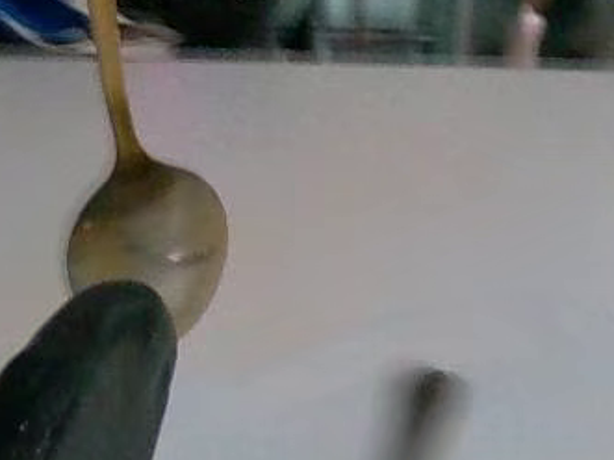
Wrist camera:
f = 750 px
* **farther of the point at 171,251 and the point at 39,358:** point at 171,251
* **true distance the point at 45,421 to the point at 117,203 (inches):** 4
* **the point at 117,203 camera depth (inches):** 7
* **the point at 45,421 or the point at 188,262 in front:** point at 45,421
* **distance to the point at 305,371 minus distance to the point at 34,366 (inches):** 7
